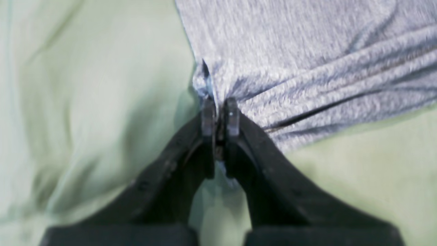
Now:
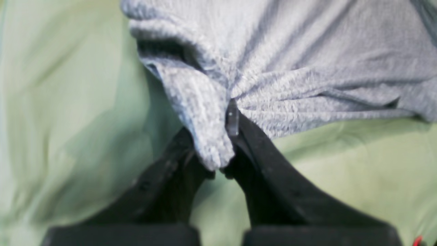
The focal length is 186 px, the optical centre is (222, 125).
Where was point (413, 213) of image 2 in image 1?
out of view
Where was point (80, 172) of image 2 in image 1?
[106, 150]
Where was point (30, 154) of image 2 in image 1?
[51, 131]
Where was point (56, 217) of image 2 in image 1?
[85, 201]
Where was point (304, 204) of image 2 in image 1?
on the gripper
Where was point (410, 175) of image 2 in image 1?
out of view
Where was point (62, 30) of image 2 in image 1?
out of view
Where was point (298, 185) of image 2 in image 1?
on the gripper
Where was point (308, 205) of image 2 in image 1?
on the gripper
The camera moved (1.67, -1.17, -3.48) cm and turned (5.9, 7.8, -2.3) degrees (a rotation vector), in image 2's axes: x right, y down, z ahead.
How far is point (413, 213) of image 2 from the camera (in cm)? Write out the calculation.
Same point in image 1: out of view, so can't triangulate
Depth ≈ 21.2 cm
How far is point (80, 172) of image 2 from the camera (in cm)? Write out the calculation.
Same point in image 1: (106, 150)
Lens distortion: small
Without the rotation = (106, 150) rotated by (-5.9, -7.8, 2.3) degrees = (63, 168)
Parallax in x = 63 − 80 = -17 px
Pixels from centre = 63 − 222 = -159 px
Depth = (focal length × move right − pixels from centre × move ahead) / parallax = (186 × 1.67 − (-159) × (-3.48)) / (-17) = (310.62 − 553.32) / (-17) = -242.7 / (-17) = 14.3 cm
